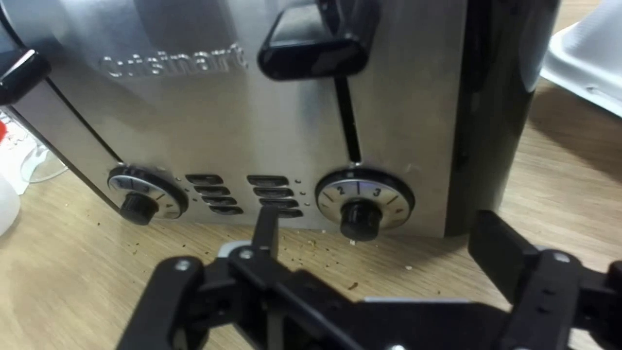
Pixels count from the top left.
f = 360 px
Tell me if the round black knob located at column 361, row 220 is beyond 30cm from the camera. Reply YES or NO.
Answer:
NO
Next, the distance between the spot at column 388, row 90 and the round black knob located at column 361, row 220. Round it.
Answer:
7cm
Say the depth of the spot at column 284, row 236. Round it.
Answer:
24cm
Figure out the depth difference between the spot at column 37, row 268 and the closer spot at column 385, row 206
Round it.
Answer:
10cm
